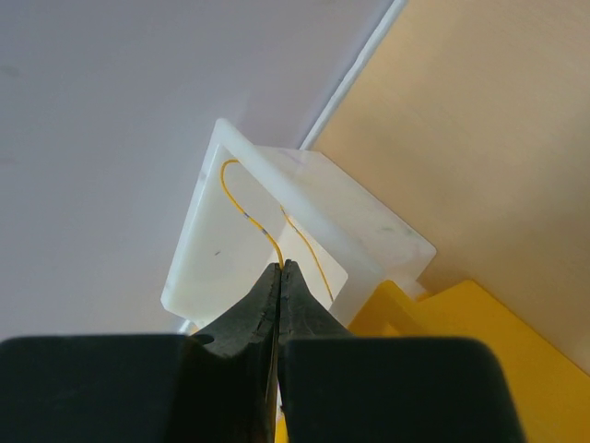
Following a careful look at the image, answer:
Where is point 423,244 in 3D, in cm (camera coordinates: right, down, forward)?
(6.7, 1.0, 19.1)

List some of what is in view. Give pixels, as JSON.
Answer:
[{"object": "yellow cable", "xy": [256, 223]}]

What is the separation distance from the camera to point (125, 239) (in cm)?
23.8

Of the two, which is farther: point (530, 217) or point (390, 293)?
point (530, 217)

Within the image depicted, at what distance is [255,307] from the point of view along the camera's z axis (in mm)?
96

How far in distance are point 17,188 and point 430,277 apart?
20.9cm

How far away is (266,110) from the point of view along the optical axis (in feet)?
0.704

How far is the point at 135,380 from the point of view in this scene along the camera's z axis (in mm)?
31

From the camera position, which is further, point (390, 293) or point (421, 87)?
point (421, 87)

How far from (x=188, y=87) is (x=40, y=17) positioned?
6.3 cm

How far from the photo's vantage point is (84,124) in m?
0.161

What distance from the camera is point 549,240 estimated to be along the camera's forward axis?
0.155 meters

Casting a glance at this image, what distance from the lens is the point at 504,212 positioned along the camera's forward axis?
16.7cm

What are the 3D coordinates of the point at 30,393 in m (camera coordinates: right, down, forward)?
(-0.023, 0.015, 0.031)

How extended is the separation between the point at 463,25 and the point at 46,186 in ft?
0.711

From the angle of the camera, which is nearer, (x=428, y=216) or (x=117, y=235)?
(x=428, y=216)

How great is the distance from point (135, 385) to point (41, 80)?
15.3 centimetres

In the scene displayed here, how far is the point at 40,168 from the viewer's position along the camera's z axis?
0.167 metres
